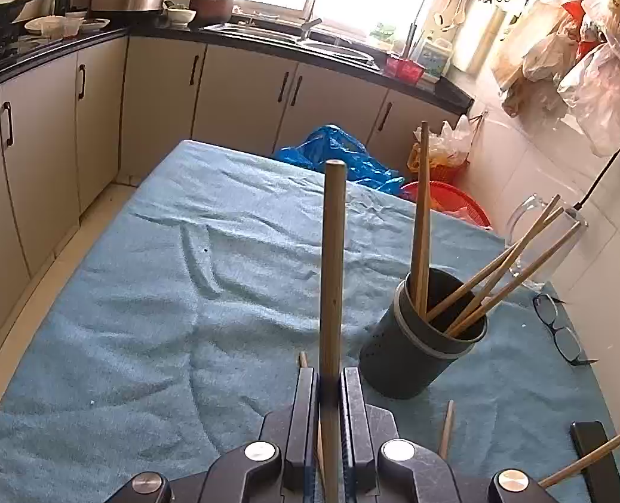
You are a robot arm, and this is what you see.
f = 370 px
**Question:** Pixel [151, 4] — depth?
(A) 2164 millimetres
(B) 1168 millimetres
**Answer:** (B)

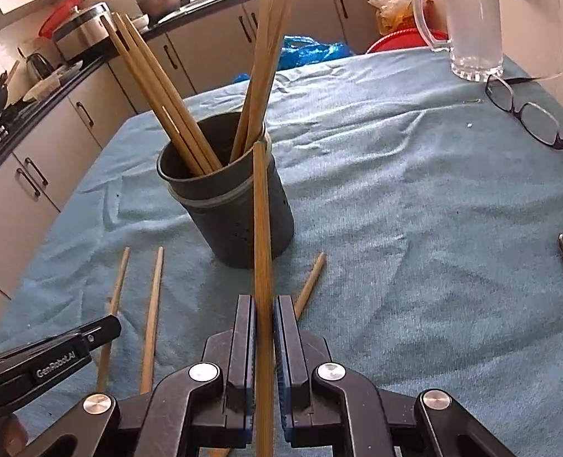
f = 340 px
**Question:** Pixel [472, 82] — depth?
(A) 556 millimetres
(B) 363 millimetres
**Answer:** (B)

